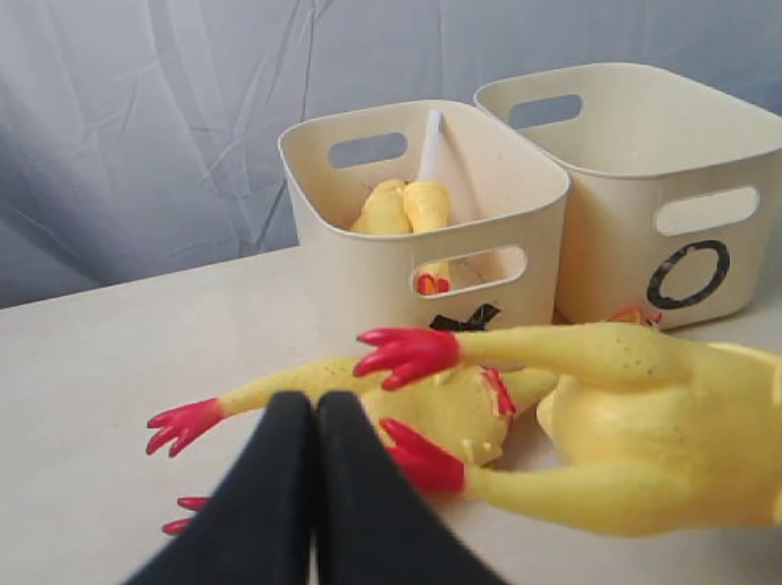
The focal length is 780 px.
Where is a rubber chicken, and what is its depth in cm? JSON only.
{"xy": [678, 432], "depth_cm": 29.8}
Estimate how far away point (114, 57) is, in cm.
82.3
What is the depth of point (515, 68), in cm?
92.0
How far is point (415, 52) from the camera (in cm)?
88.1
